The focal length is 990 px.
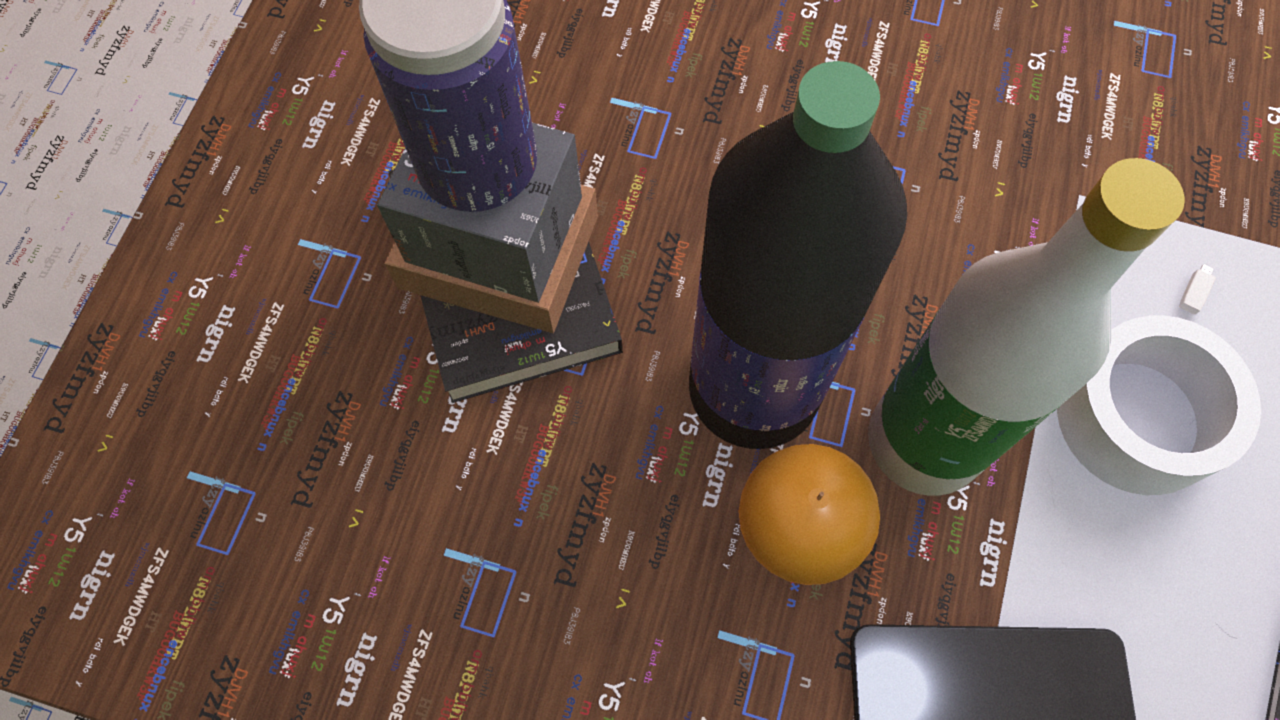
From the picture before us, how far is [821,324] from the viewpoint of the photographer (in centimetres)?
45.7

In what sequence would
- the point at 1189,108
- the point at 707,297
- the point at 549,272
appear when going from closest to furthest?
the point at 707,297, the point at 549,272, the point at 1189,108

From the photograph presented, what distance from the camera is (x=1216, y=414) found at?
62.0 centimetres

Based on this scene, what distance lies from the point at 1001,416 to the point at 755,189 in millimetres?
178

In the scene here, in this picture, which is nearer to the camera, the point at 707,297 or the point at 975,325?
the point at 975,325

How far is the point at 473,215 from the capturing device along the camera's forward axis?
55.4 centimetres

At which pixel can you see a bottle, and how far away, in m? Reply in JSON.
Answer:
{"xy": [1018, 336], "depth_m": 0.437}

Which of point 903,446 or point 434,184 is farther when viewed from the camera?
point 903,446

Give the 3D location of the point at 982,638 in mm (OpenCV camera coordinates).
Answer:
(203, 165, 587)

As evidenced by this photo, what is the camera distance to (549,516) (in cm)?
62.5

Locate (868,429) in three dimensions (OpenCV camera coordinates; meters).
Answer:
(0.148, 0.045, 0.644)

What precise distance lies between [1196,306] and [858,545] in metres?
0.308

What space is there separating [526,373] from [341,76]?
0.288 meters

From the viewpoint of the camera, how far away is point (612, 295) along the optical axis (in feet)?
2.236

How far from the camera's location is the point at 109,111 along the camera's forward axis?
67.29 inches

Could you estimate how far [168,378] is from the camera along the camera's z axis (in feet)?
2.170

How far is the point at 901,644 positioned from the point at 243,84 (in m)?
0.611

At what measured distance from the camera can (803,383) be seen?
1.745 feet
